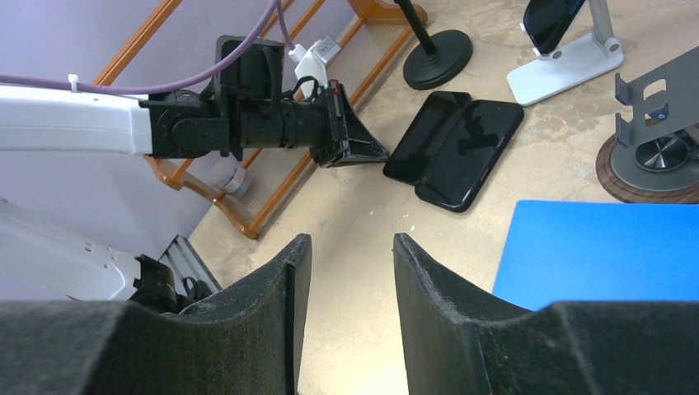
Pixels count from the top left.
Operator: How far is it from the fingertips to the white angled phone stand at 590,57? Give it in inches.
Robot: 16
Operator: fingertips to the black glossy smartphone at 452,180, forward component along the approach axis only? Give it in inches.
Robot: 8
Operator: Tell me the sideways offset of the black glossy smartphone at 452,180 relative to the end effector. Give it in inches.
Robot: right by 4
